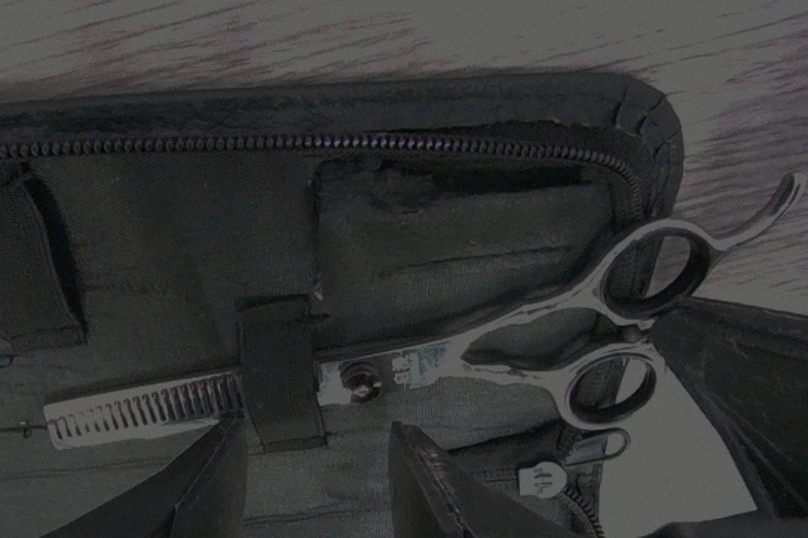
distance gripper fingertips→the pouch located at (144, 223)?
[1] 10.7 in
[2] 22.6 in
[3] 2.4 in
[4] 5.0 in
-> 3
